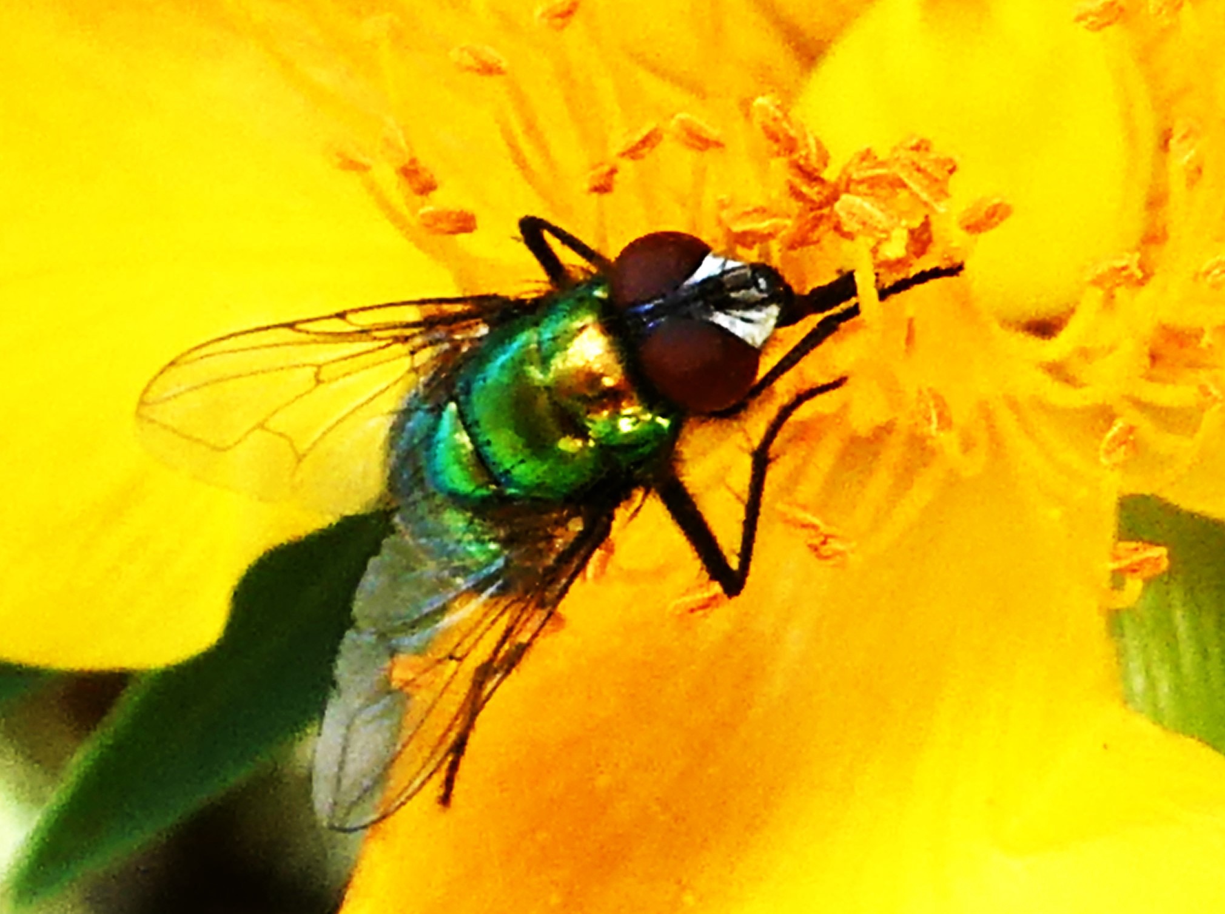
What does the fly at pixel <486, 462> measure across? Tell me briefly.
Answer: 0.2 inches, roughly.
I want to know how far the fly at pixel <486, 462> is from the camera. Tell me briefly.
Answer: 2.1 inches or so.
